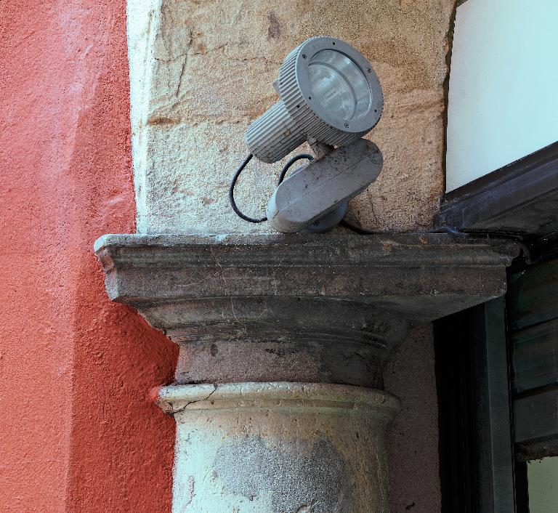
Along its longest axis, how long is the round glass lens at pixel x=339, y=85?
(a) 0.02 m
(b) 0.06 m
(c) 0.03 m
(d) 0.13 m
Answer:
d
Along its longest axis, how long is the stone cornice at pixel x=309, y=269?
(a) 1.12 m
(b) 0.75 m
Answer:
b
